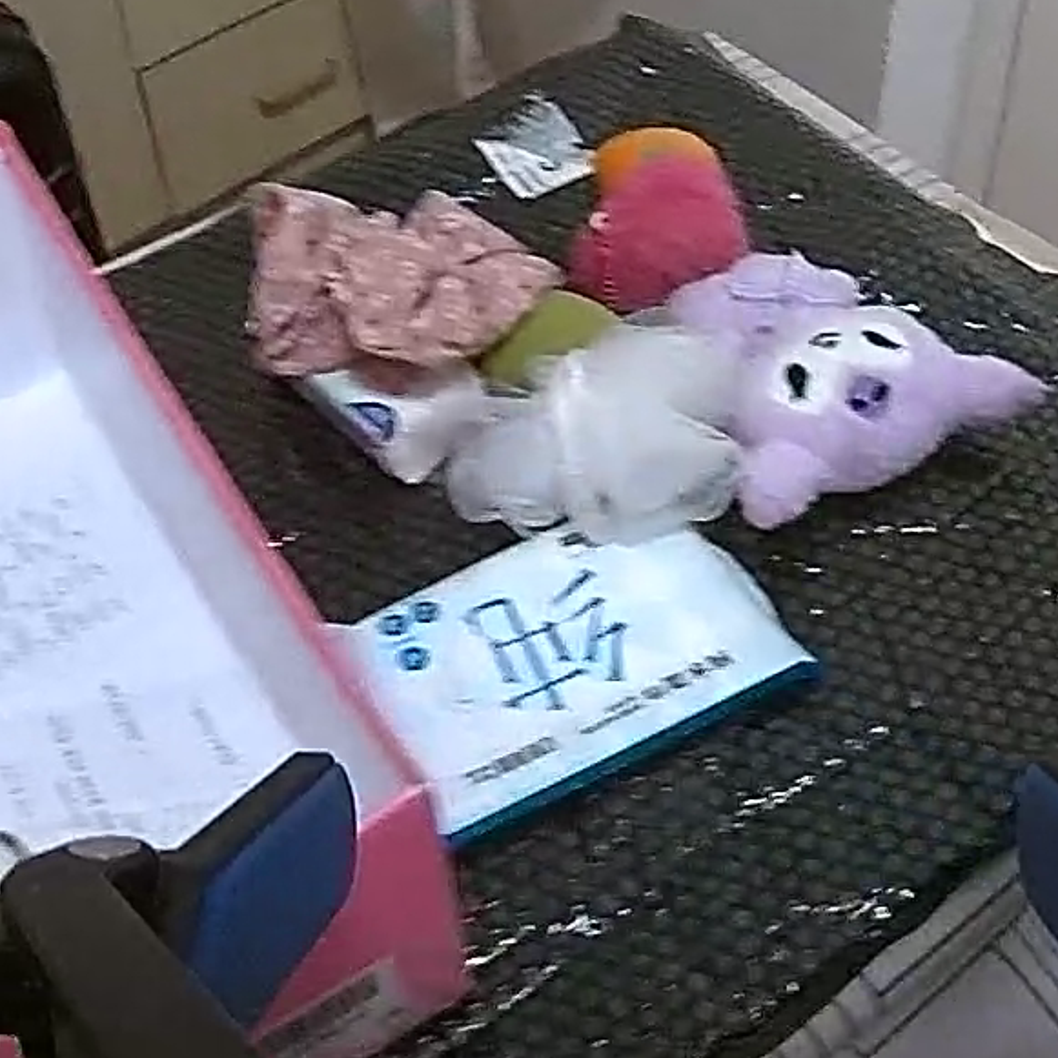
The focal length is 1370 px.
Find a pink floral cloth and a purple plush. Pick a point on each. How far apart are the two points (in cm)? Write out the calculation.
Pink floral cloth: at (346, 284), depth: about 42.3 cm
Purple plush: at (853, 392), depth: about 42.2 cm
Gap across the image: about 16.3 cm
Depth gap = 42.3 - 42.2 = 0.1 cm
Straight-line distance = sqrt(gap across the image^2 + depth gap^2) = sqrt(16.3^2 + 0.1^2) = 16.3 cm
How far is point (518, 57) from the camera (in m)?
1.376
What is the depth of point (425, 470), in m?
0.439
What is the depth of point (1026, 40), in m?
1.051
